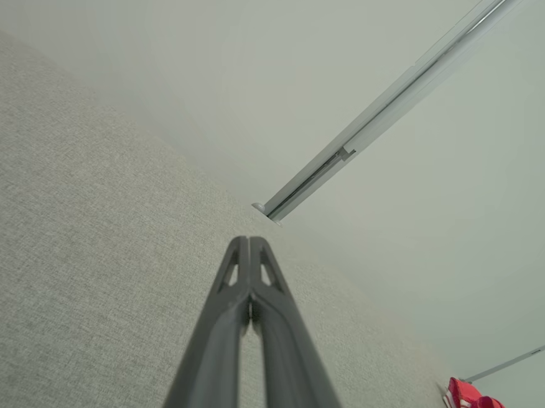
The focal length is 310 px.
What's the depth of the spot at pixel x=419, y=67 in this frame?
That's 66.7 cm.

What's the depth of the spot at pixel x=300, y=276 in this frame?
That's 41.4 cm.

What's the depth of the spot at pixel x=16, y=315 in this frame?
That's 15.3 cm.

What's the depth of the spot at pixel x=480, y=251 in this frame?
That's 87.6 cm.

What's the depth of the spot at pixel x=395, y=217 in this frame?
That's 82.8 cm.

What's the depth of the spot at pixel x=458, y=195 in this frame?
That's 79.6 cm.

